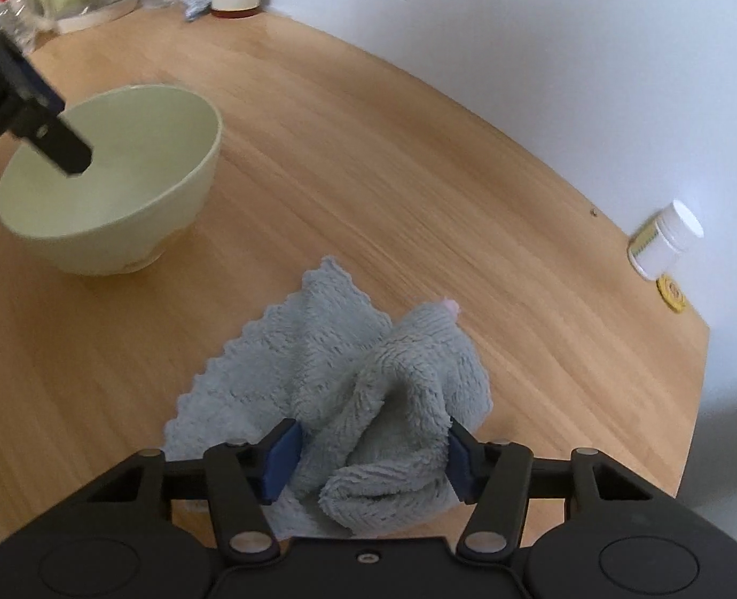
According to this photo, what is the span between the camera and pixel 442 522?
0.501 ft

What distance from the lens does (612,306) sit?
0.271 metres

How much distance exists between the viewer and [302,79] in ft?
1.128

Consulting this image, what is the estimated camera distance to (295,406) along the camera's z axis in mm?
142

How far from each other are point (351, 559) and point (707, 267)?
40.4cm

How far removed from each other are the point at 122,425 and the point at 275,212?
154 mm

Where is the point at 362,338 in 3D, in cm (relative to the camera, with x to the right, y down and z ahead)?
(-0.3, 1.7, 17.9)

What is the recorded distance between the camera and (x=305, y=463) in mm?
129

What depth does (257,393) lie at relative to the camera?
6.13 inches

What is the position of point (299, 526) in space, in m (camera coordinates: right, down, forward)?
(-0.024, 0.078, 0.121)

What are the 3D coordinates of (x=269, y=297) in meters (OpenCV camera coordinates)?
(-0.053, -0.002, 0.209)

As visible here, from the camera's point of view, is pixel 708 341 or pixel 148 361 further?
pixel 708 341

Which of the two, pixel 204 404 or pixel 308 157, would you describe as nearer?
pixel 204 404

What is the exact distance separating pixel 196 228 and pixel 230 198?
0.107 feet

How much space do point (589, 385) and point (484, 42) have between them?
0.322 metres

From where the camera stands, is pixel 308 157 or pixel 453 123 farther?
pixel 453 123

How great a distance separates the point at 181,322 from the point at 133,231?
63 millimetres

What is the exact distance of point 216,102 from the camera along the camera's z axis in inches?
11.75

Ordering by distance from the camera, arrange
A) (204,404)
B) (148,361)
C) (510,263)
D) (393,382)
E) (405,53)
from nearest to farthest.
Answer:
(393,382) < (204,404) < (148,361) < (510,263) < (405,53)

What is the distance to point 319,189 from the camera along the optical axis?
262 mm

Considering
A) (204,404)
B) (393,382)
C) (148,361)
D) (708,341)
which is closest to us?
(393,382)

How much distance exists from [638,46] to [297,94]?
303 mm

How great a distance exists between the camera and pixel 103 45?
0.347 meters
